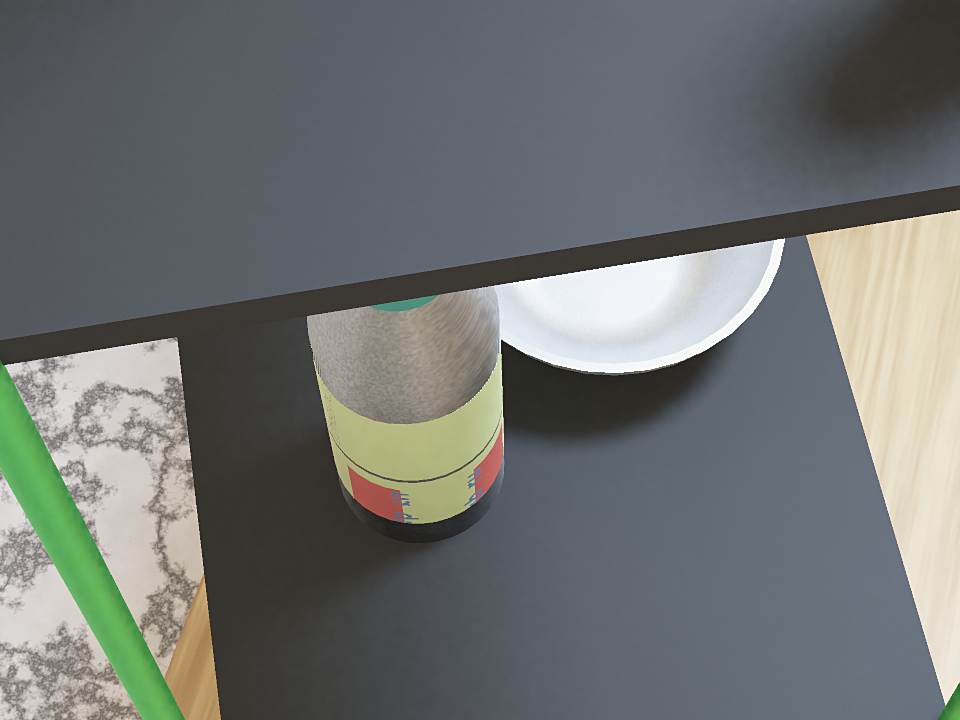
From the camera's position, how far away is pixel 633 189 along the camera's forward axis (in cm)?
29.5

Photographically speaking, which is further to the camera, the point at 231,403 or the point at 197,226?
the point at 231,403

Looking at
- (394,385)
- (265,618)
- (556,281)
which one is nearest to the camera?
(394,385)

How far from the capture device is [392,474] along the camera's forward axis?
21.53 inches

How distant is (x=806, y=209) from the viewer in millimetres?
293

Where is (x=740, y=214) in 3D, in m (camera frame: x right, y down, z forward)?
(0.039, -0.022, 0.293)

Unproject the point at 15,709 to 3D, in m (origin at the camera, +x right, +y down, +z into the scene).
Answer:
(-0.429, 0.323, 1.810)

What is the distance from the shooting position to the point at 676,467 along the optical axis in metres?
0.60

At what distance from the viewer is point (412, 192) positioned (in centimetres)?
29.6

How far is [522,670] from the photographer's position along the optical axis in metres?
0.57

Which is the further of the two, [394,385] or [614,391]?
[614,391]

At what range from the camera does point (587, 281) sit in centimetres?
62.6

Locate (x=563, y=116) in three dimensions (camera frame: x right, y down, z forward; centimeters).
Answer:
(1.3, -3.7, 30.2)

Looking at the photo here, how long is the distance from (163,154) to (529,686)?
30.2 centimetres

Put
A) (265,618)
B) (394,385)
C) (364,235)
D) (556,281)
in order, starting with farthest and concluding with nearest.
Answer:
1. (556,281)
2. (265,618)
3. (394,385)
4. (364,235)

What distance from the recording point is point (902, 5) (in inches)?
12.21

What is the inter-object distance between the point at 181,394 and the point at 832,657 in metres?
1.45

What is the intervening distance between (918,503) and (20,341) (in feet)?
2.27

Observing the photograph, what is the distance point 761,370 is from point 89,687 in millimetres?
1320

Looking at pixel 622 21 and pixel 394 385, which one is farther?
pixel 394 385

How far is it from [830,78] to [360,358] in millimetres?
218

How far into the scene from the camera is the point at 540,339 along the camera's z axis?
23.94 inches

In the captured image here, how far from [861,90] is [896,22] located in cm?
1.5
